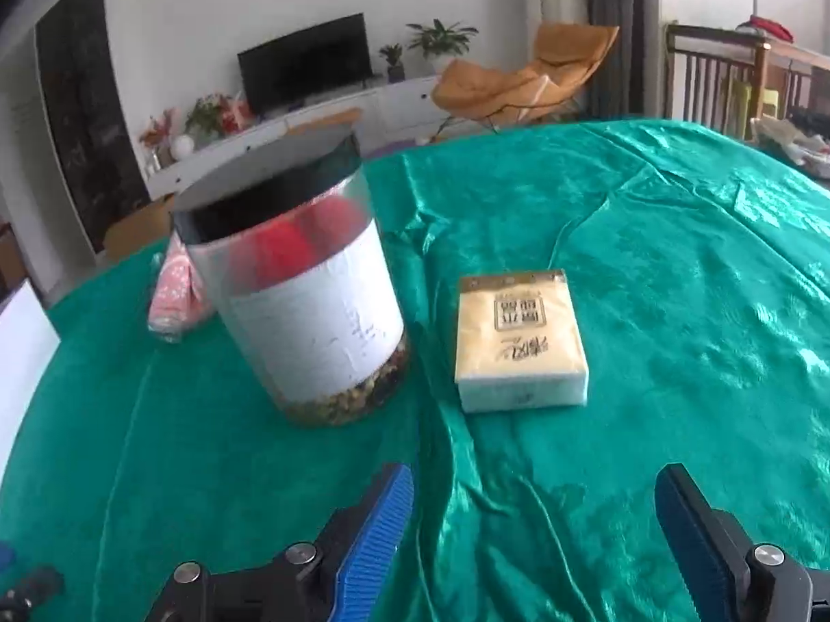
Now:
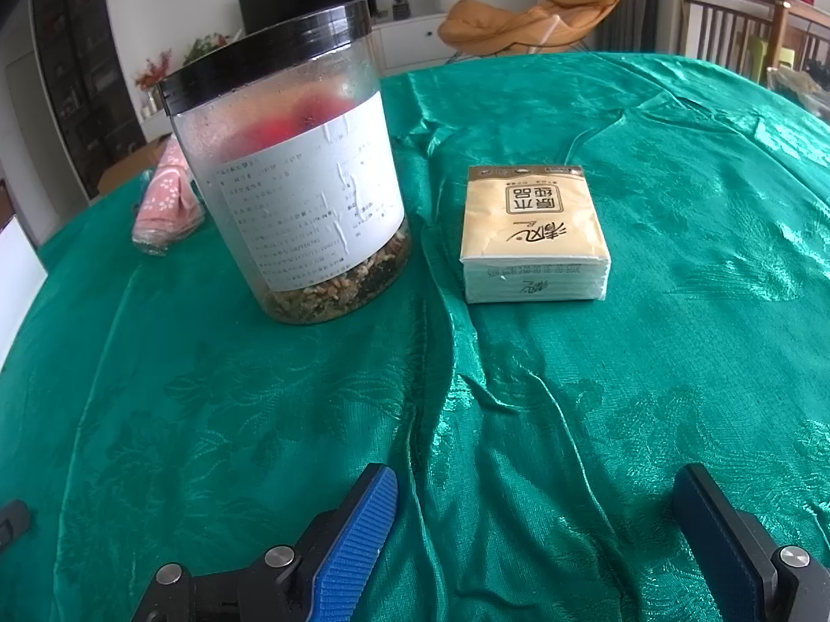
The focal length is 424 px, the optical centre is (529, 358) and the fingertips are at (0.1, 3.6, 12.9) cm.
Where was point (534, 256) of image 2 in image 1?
[520, 373]
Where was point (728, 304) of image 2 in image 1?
[701, 398]
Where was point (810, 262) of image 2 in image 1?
[784, 342]
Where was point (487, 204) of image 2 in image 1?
[477, 322]
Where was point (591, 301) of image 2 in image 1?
[574, 407]
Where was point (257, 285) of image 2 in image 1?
[272, 390]
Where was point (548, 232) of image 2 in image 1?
[532, 348]
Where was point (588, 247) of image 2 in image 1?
[568, 362]
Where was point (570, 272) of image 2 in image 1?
[553, 385]
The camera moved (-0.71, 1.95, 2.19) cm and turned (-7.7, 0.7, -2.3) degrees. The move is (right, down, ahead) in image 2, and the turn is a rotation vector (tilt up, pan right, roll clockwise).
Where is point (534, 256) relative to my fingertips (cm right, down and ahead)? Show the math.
Match in image 1: (520, 373)
Lens distortion: small
Corrected for the turn = (520, 373) rotated by (7.7, -0.7, 2.3) degrees = (515, 315)
Parallax in y = 315 − 256 = 59 px
Pixels from centre = 315 − 358 = -43 px
Depth = (focal length × move down − pixels from centre × move ahead) / parallax = (424 × 1.95 − (-43) × 2.19) / 59 = (826.8 − (-94.17)) / 59 = 920.97 / 59 = 15.6 cm
Right of the camera = (x − centre x) × depth / focal length = (534 − 529) × 15.6 / 424 = 0.2 cm
Down from the camera = (y − centre y) × depth / focal length = (256 − 358) × 15.6 / 424 = -3.8 cm
From the fingertips = (right, down, depth) − fingertips = (0.2, -3.8, 15.6) − (0.1, 3.6, 12.9) = (0.1, -7.4, 2.7) cm
Between the fingers? no
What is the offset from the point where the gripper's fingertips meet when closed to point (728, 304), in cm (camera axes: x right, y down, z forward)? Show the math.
Match in image 1: (701, 398)
Lens distortion: too large to triangulate
Estimated depth ≈ 16.4 cm
Right of the camera ≈ 8.4 cm
Down from the camera ≈ -2.3 cm
From the fingertips = (right, down, depth) − fingertips = (8.4, -2.3, 16.4) − (0.1, 3.6, 12.9) = (8.3, -5.9, 3.5) cm
Between the fingers? no
